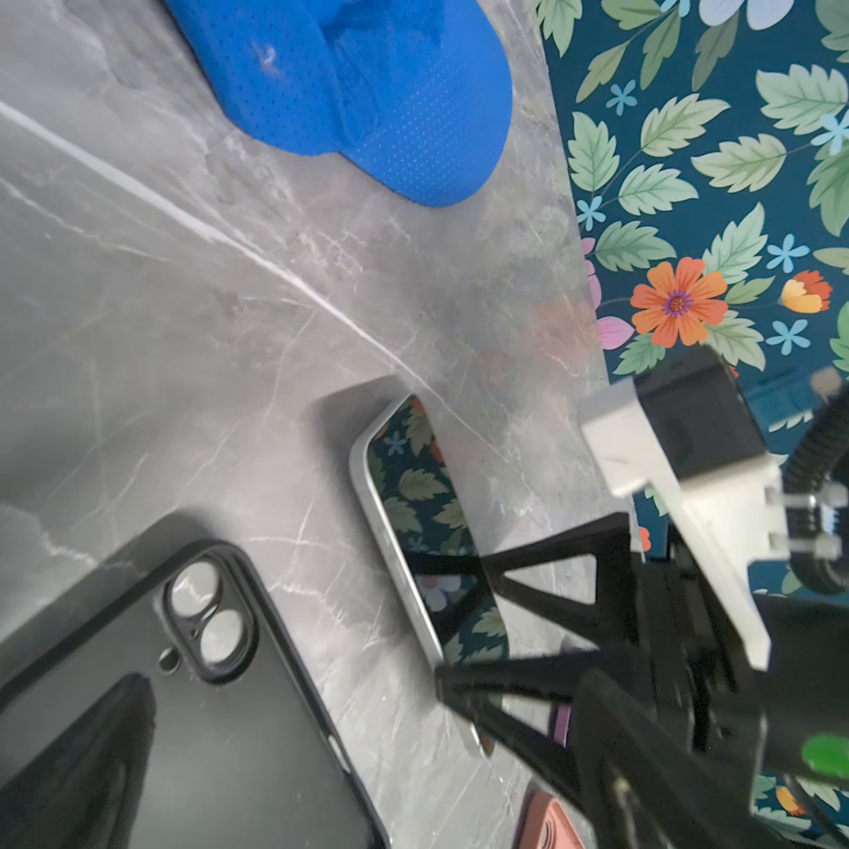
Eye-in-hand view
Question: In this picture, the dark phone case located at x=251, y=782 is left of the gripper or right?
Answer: Left

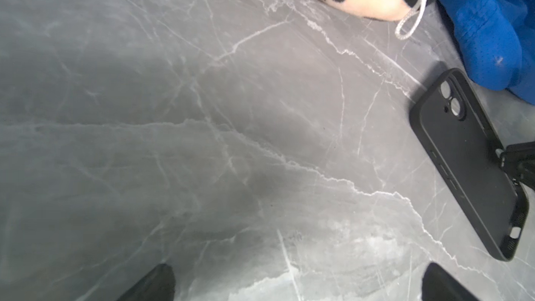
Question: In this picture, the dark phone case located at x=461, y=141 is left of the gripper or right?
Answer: Right

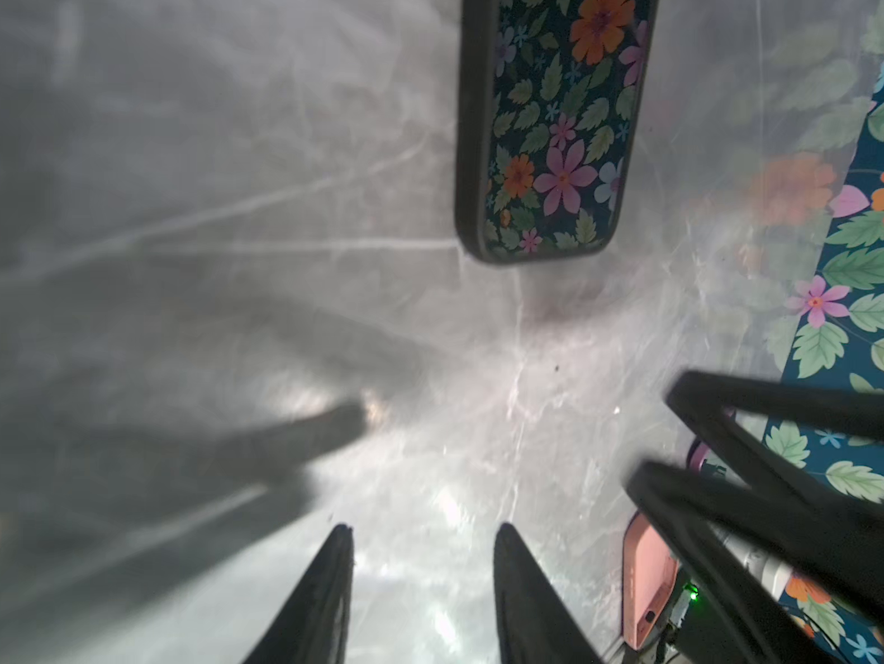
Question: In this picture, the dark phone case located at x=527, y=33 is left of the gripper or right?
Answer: Right

